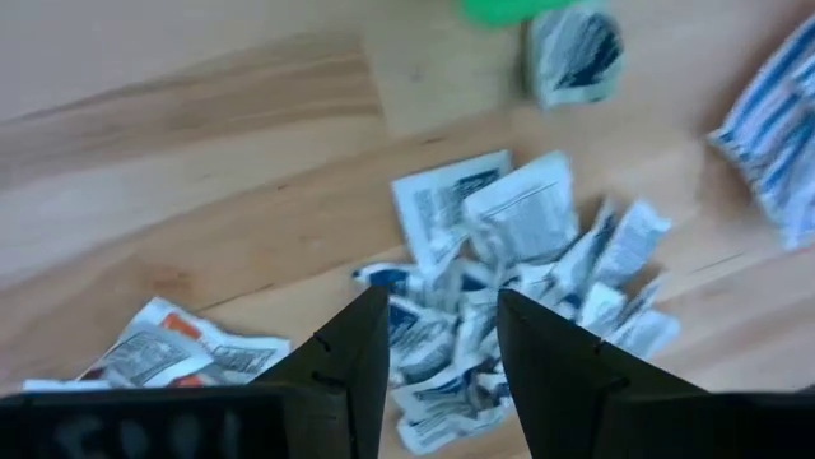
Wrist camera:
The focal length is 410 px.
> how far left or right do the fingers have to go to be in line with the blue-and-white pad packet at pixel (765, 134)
Roughly 15.3 centimetres right for the blue-and-white pad packet at pixel (765, 134).
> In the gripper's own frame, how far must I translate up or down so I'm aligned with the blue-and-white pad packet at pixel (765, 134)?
The gripper's vertical error to the blue-and-white pad packet at pixel (765, 134), expressed in its own frame, is 3.4 centimetres up.
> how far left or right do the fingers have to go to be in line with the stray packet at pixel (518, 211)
Roughly 3.3 centimetres right for the stray packet at pixel (518, 211).
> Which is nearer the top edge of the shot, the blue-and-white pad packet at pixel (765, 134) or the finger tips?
The blue-and-white pad packet at pixel (765, 134) is nearer the top of the shot than the finger tips.
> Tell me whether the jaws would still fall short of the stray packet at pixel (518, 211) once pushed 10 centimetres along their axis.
no
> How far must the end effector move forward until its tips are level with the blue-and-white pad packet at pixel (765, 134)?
I'd say 9.6 centimetres.
